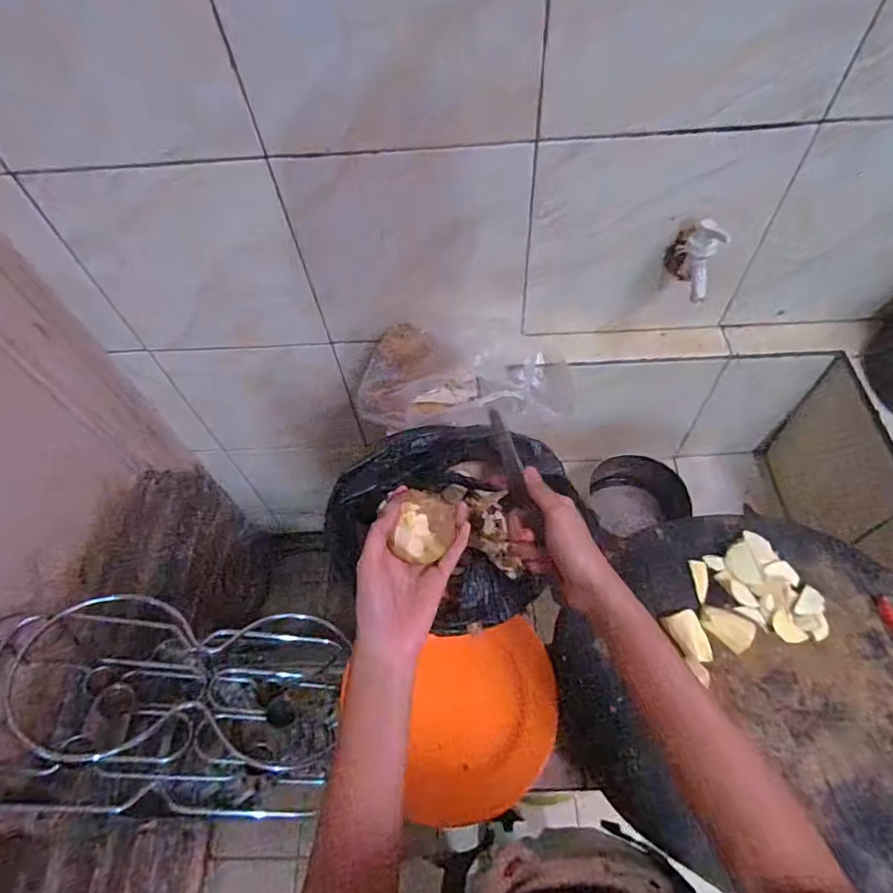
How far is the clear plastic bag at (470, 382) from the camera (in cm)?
75.6
